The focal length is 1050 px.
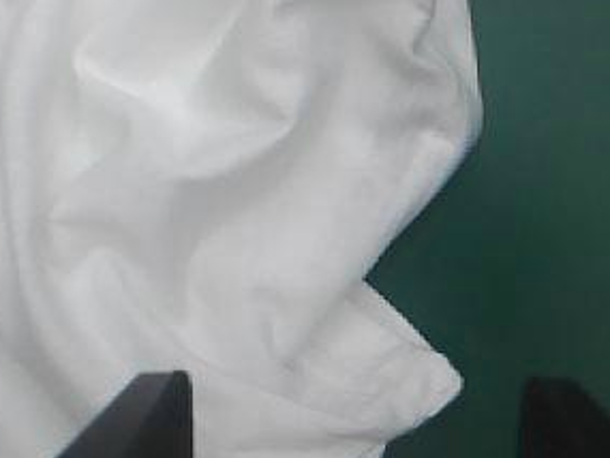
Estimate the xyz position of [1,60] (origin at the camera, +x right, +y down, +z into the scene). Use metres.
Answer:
(-0.085, -0.047, 0.298)

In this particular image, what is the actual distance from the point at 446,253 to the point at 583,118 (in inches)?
2.01

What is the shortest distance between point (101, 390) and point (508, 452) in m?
0.112

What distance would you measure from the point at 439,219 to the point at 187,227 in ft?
0.227

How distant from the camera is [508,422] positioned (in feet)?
0.931

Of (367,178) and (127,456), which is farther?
(367,178)

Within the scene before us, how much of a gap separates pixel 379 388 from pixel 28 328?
3.89 inches

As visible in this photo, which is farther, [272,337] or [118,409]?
[272,337]

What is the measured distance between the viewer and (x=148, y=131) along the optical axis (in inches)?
11.52

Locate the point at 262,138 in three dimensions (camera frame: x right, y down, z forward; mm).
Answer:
(-12, -25, 288)

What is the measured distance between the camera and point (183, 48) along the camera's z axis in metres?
0.291

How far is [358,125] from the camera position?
284mm

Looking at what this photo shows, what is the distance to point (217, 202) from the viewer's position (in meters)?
0.290

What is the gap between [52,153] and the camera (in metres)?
0.297

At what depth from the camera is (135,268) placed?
29.4 centimetres

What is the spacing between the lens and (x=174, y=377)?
0.391ft

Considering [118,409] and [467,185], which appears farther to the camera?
[467,185]

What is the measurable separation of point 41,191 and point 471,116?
0.121 metres

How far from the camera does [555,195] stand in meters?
0.279

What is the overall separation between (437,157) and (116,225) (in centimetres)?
9.0

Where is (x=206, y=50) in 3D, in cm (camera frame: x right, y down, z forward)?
(-2.7, -4.9, 29.0)
